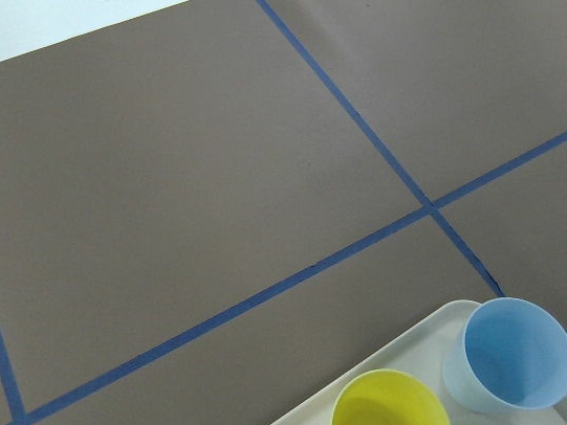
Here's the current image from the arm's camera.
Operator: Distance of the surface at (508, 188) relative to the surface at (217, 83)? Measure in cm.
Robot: 33.7 centimetres
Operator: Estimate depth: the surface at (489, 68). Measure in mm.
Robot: 581 millimetres
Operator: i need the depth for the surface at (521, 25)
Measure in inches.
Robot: 24.4 inches
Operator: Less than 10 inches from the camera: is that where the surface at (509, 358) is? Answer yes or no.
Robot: no
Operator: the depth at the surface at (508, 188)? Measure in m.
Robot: 0.495 metres
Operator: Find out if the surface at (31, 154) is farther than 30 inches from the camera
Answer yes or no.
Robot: no
